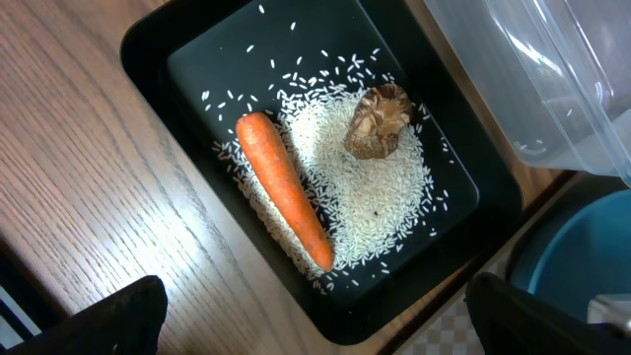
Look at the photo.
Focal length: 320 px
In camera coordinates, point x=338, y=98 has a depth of 260mm.
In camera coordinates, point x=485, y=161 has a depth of 257mm.
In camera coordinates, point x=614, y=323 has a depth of 158mm.
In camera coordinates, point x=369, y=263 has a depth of 273mm.
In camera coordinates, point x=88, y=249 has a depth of 248mm.
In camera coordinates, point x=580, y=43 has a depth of 282mm.
